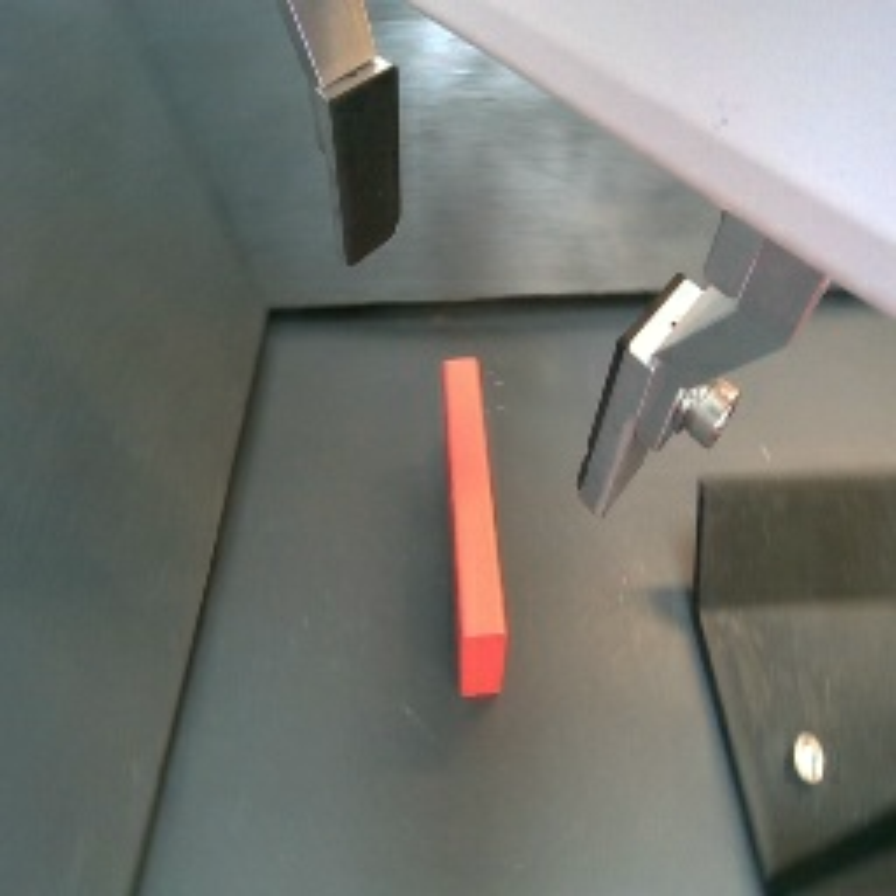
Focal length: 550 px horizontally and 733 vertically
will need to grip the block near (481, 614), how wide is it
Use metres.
0.015

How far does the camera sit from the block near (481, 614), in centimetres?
18.6

